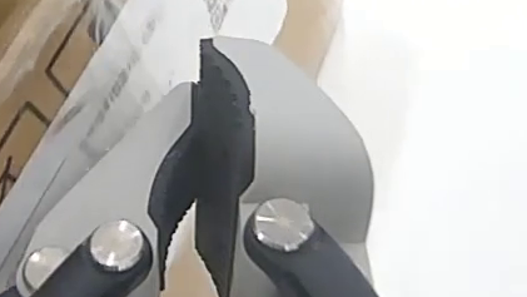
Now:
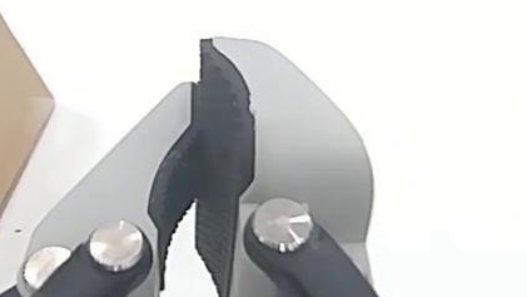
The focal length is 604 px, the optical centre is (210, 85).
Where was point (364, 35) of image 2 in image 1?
out of view
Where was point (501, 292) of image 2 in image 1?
out of view
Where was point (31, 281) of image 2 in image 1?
on the gripper
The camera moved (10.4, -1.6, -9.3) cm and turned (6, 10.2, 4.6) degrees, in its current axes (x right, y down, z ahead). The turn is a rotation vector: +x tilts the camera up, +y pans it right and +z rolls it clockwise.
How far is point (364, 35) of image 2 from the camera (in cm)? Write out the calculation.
Same point in image 1: out of view, so can't triangulate
Depth: about 36.3 cm
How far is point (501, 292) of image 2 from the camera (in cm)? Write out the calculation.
Same point in image 1: out of view, so can't triangulate
Depth: about 26.8 cm
